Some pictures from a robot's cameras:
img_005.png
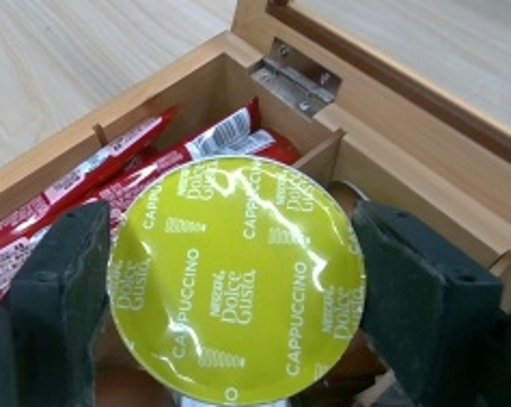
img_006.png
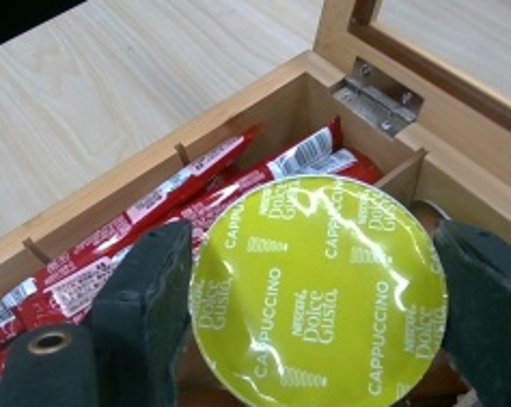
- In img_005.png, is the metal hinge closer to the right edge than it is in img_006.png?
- no
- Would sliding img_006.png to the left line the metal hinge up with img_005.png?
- yes
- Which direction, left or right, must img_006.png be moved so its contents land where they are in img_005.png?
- left
